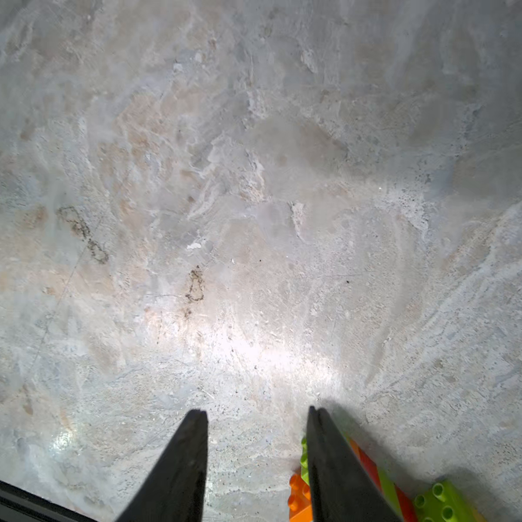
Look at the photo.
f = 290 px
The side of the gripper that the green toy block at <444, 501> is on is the right.
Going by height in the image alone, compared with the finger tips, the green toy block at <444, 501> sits lower.
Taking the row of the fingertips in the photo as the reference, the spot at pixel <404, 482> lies below it.
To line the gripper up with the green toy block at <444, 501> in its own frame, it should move 0.138 metres to the right and 0.153 metres down.
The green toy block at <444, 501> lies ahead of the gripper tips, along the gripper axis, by 0.054 metres.
